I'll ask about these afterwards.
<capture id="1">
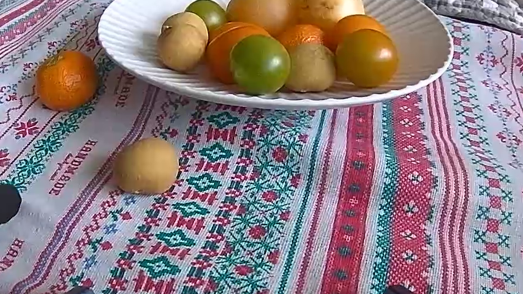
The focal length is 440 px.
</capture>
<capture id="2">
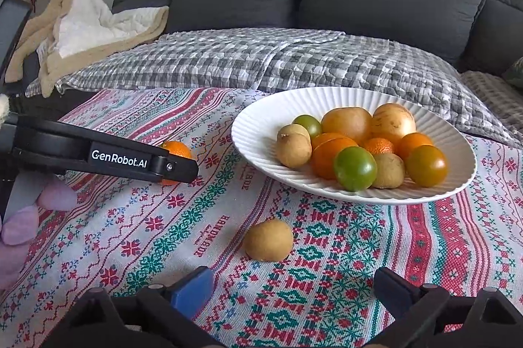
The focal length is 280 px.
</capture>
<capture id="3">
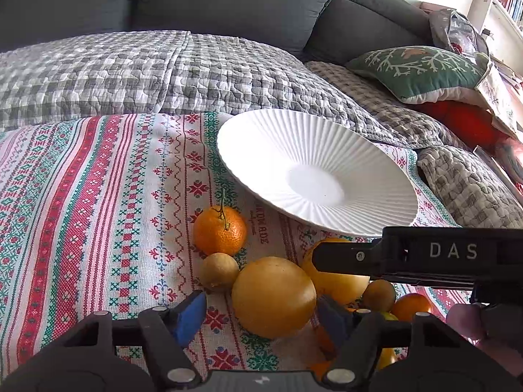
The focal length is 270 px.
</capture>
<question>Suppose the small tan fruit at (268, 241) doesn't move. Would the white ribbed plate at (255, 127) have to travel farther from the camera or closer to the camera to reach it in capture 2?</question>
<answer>Closer</answer>
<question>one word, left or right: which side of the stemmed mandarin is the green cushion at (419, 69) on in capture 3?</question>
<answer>Right</answer>
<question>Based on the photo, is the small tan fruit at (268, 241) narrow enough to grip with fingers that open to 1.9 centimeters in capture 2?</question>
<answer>No</answer>
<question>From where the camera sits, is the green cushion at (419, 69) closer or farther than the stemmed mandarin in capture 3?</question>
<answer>Farther</answer>
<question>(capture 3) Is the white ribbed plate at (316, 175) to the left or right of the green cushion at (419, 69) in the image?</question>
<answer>Left</answer>
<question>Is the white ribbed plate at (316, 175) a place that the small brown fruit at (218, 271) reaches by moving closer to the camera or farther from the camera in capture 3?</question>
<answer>Farther</answer>
